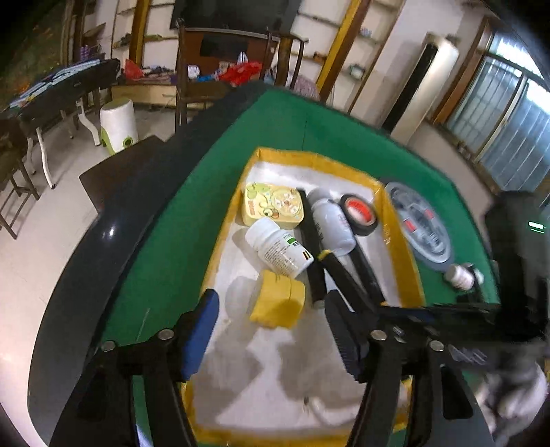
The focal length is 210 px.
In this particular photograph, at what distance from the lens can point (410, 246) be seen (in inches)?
10.90

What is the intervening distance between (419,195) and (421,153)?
171.7cm

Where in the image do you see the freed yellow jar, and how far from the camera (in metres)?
[278, 303], 0.135 metres

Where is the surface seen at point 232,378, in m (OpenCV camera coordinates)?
(-0.028, 0.100, 0.124)

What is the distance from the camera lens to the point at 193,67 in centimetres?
152.1

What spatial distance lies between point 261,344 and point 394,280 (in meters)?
0.159

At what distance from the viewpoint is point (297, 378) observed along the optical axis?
0.445 ft

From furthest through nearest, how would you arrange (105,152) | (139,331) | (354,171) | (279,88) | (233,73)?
(233,73), (105,152), (279,88), (354,171), (139,331)

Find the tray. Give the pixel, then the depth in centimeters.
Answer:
(402,248), 20.5 centimeters

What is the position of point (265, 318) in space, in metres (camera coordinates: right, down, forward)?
(-0.004, 0.055, 0.135)

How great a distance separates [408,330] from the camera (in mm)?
103

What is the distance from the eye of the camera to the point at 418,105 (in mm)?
1264

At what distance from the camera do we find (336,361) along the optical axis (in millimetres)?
150

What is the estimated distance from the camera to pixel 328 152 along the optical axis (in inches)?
14.13

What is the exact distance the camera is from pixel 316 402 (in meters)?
0.126

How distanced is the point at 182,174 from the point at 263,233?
13.2 centimetres

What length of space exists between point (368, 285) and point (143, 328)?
0.676ft

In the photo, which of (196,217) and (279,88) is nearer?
(196,217)

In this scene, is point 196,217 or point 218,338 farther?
point 196,217
